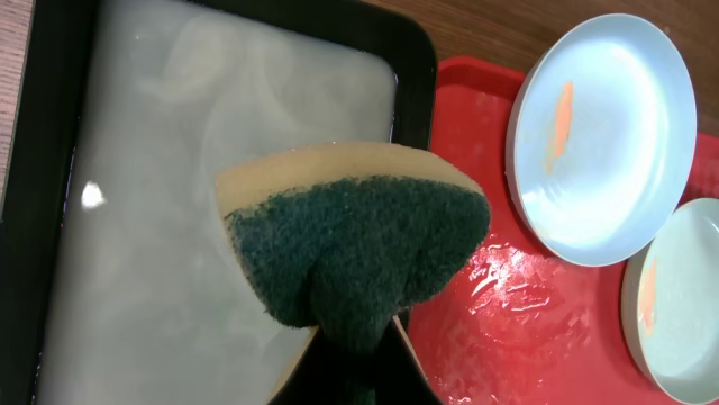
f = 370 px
1. How far back from the lens is the spot at (631, 53) in cm?
The spot at (631, 53) sits about 27.8 centimetres away.
2. What distance separates the spot at (672, 242) from the camera in cm?
Approximately 33.5 centimetres.
3. Work out how far the spot at (671, 366) is from the camera's viewpoint. I need it in cm.
33.7 centimetres.
4. How far away from the viewer does the spot at (267, 236) sit in cm?
Close to 6.8 centimetres.
5. How far away does the spot at (677, 89) sit from the point where this was shot in cm?
Its depth is about 28.9 centimetres.
6. What distance separates the spot at (631, 53) from the spot at (671, 366) in cm?
approx 28.5 centimetres
7. What depth would a depth sensor at the camera report for the spot at (155, 207) in cm?
Estimated at 19.4 centimetres.
